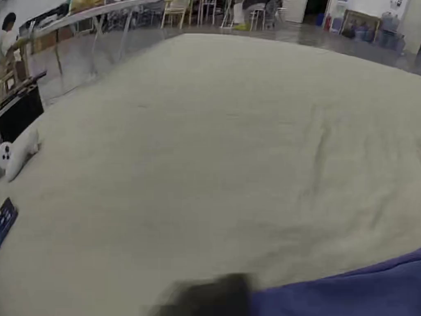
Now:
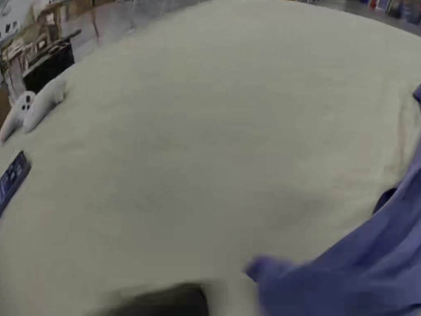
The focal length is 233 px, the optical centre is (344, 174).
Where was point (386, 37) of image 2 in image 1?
[324, 65]
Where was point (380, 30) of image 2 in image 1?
[321, 58]
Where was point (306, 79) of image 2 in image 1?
[239, 121]
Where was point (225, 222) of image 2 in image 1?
[171, 248]
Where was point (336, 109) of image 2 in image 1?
[261, 147]
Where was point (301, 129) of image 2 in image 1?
[229, 169]
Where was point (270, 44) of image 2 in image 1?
[211, 88]
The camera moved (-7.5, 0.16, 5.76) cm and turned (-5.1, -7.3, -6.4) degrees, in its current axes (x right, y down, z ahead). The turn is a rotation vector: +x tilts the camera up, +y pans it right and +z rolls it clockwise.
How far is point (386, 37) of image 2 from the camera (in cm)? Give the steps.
Same point in image 1: (324, 65)
Lens distortion: too large to triangulate
Depth by eye ≈ 78.1 cm
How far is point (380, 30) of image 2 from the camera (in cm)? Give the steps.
Same point in image 1: (321, 58)
Lens distortion: too large to triangulate
Depth by eye ≈ 86.0 cm
